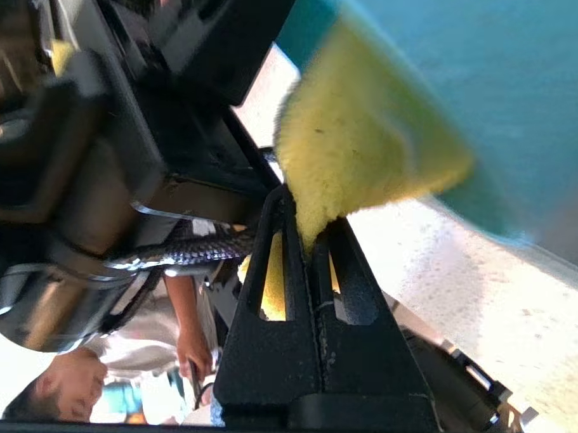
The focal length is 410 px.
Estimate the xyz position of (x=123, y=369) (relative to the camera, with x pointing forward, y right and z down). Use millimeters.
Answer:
(1175, -491, 451)

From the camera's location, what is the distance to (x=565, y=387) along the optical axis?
0.848 ft

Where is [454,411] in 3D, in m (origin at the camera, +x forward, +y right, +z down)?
(0.438, 0.172, 0.204)

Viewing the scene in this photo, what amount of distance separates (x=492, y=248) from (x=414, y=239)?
0.06m

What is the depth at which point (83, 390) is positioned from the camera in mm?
1029

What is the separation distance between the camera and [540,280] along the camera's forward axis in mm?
252

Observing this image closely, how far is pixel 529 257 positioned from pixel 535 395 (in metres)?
0.10

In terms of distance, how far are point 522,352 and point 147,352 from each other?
1.09m

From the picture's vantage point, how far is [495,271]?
27.3cm

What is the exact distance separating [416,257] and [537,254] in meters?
0.08

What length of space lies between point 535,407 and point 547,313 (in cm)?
7.2

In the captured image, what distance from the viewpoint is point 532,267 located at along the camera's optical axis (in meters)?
0.25

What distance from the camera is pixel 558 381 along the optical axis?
26.1cm

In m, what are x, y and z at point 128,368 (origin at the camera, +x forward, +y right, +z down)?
(1.176, -0.476, 0.448)

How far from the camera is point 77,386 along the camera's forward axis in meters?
1.02

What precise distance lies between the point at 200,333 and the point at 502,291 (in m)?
0.93

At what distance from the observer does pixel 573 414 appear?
0.849 feet

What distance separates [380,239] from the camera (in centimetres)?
34.7
